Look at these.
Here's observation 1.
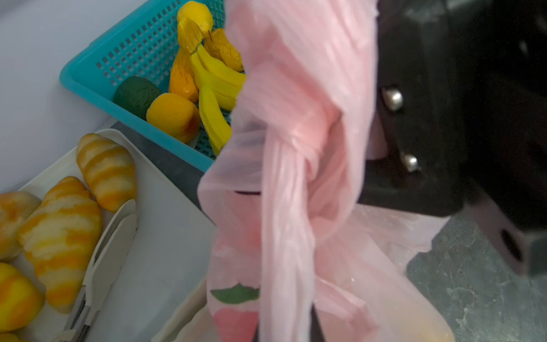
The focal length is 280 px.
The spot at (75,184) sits 0.364m from the camera.
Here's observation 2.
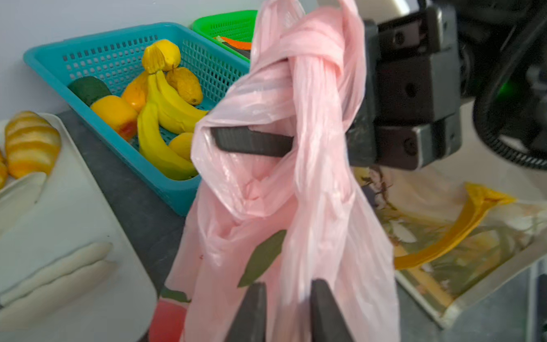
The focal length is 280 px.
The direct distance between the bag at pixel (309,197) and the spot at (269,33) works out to 0.069m.
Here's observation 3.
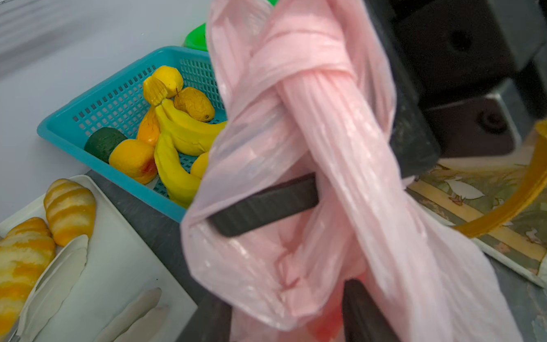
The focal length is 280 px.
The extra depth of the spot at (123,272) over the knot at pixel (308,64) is 0.290m.
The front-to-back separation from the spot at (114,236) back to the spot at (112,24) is 0.082m.
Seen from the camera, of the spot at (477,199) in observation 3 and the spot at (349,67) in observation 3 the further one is the spot at (477,199) in observation 3.
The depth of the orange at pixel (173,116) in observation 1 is 0.352m.
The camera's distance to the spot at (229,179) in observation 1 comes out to 0.095m.
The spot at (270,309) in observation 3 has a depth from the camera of 0.086m.
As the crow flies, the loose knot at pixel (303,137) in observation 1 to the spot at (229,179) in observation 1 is 0.041m.
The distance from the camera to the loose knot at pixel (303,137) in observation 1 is 0.062m.
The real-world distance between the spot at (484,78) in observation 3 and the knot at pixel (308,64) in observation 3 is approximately 0.054m.
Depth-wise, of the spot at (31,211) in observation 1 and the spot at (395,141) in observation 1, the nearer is the spot at (395,141) in observation 1.
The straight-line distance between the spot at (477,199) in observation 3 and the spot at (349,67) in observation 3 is 0.343m.
